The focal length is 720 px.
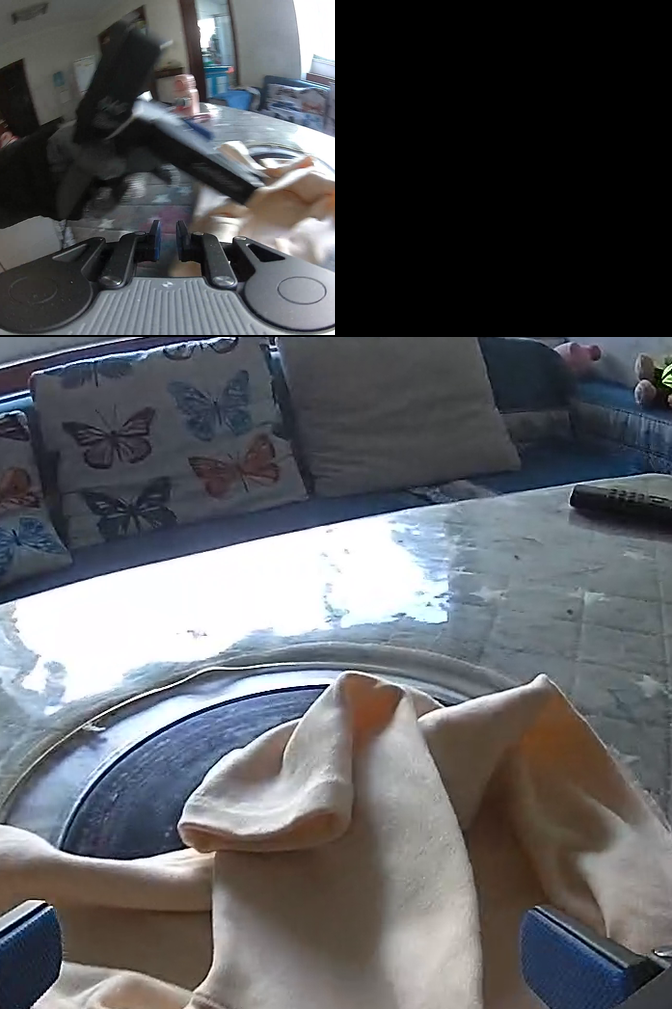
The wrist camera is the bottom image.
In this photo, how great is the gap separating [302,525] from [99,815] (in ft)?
4.599

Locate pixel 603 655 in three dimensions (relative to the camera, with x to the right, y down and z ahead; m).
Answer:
(0.164, -0.013, 0.421)

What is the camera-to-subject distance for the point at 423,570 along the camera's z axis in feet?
1.771

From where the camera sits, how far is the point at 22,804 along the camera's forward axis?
332 millimetres

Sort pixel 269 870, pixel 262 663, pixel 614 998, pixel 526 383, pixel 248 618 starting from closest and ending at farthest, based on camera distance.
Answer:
pixel 614 998
pixel 269 870
pixel 262 663
pixel 248 618
pixel 526 383

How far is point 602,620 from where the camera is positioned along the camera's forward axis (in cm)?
45.9

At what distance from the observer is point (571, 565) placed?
0.543 metres

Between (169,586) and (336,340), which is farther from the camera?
(336,340)

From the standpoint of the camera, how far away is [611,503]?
64.1cm

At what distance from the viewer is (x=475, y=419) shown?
1.932 m

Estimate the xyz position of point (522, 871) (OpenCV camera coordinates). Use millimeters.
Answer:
(75, 78, 271)

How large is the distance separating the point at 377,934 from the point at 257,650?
256 millimetres

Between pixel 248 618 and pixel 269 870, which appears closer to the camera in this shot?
pixel 269 870

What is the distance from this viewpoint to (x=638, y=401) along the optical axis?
185.4cm

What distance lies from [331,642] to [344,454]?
151.2 centimetres

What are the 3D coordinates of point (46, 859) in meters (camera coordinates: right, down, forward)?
(-0.111, 0.070, 0.252)

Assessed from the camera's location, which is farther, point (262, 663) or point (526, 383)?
point (526, 383)

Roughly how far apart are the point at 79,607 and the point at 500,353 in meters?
1.922

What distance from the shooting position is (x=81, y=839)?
30.9 cm

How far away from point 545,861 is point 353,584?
0.302 metres

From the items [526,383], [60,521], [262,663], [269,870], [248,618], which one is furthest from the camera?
[526,383]

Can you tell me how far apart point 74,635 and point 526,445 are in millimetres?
1875

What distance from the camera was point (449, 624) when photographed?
464 millimetres
